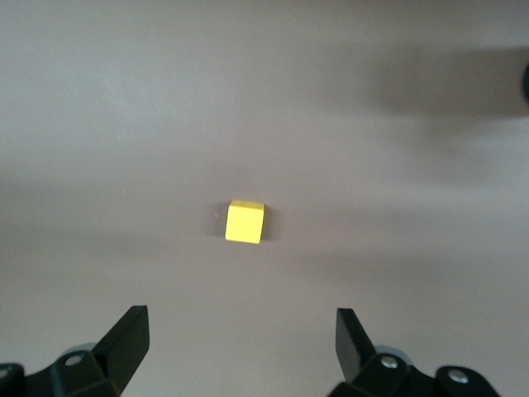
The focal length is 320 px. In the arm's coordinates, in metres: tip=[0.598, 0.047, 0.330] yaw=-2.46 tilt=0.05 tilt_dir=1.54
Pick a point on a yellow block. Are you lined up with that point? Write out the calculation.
Yellow block: pixel (245, 214)
Where the gripper would land: (263, 211)
Offset right in the image ≈ -0.025 m
Offset up in the image ≈ -0.003 m
Image right, in the arm's axes = (cos(yaw), sin(yaw)) = (cos(-2.46), sin(-2.46)) = (-0.777, -0.630)
Image up, in the arm's axes = (-sin(yaw), cos(yaw)) = (0.630, -0.777)
Move = offset right × image right + offset up × image up = -0.025 × (-0.777, -0.630) + (-0.003) × (0.630, -0.777) = (0.018, 0.018) m
Goal = tip + move = (0.598, 0.047) + (0.018, 0.018) = (0.616, 0.065) m
Length of the move = √(0.018² + 0.018²) = 0.025 m
Lined up (within 0.02 m)? 0.025 ≥ 0.02, so no
